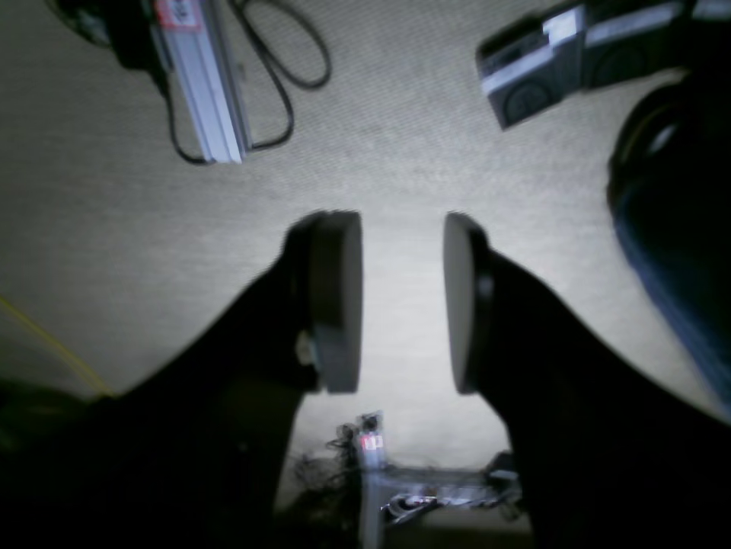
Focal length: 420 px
Let me know the depth of the spot at <89, 232>. Answer in cm. Just the number.
Answer:
96.8
From this vantage point, how far off is the spot at <582, 263>? Answer in cm. Just the number.
Answer:
87.3
At what distance from the camera does the spot at <294, 80> appear? Answer in cm. Just the number.
Answer:
70.1
Depth estimate for the spot at <244, 194>, please. Answer in cm. Just the number.
Answer:
85.7
depth of the spot at <4, 29>
Answer in cm. Just the number.
Answer:
71.6
